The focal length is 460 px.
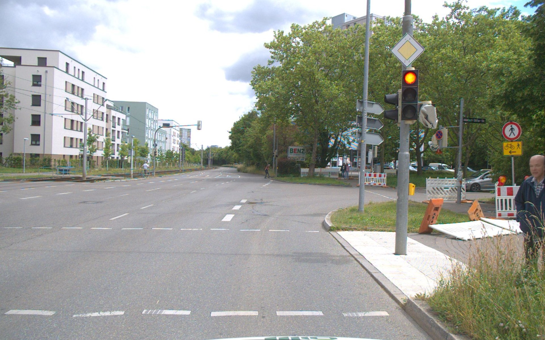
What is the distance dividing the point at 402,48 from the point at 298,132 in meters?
41.7

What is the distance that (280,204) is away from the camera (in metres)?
17.4

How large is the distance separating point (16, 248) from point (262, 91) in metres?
33.9

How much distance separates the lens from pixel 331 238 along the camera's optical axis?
986cm

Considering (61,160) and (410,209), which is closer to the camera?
(410,209)

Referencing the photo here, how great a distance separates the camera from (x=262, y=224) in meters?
12.0

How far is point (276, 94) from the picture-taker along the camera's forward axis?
4132 centimetres

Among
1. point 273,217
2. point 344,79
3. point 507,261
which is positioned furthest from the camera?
point 344,79

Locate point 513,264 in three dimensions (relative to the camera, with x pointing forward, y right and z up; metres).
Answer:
(4.45, 2.29, -0.90)

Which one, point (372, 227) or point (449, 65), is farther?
point (449, 65)

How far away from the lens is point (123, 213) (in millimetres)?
14075

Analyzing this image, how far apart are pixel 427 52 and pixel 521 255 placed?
4079mm

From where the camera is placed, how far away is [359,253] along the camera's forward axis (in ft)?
26.6

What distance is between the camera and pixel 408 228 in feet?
36.2

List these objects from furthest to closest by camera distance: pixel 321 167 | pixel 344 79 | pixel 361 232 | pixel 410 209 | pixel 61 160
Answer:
pixel 61 160
pixel 321 167
pixel 344 79
pixel 410 209
pixel 361 232

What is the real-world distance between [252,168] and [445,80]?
4430 centimetres

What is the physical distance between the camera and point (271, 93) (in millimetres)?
41729

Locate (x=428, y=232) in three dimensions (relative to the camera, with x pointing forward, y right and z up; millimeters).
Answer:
(10817, 3570, -1473)

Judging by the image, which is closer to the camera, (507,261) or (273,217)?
(507,261)

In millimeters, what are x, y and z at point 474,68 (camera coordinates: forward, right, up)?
(30563, 13178, 6271)

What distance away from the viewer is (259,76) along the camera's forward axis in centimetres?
4453

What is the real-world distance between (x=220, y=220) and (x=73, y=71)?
74.4 m

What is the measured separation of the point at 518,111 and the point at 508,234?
15311 mm
